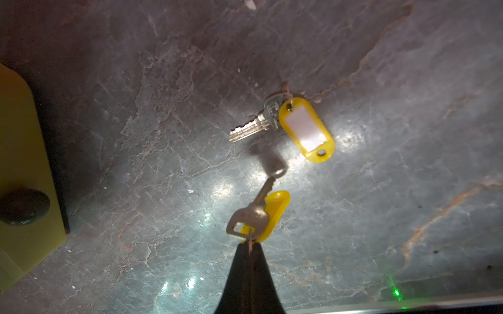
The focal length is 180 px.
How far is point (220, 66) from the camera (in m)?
0.115
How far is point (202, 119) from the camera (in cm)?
13.2
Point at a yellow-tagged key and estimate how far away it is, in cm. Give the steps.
Location: (301, 122)
Edge pixels: (286, 100), (327, 159)
Size in pixels = √((327 − 286)² + (159 − 100)²) = 72 px
Real size ≈ 4.9 cm
Depth = focal length × real size ÷ size in pixels = 180 × 4.9 ÷ 72 = 12.3 cm
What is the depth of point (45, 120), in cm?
15.9
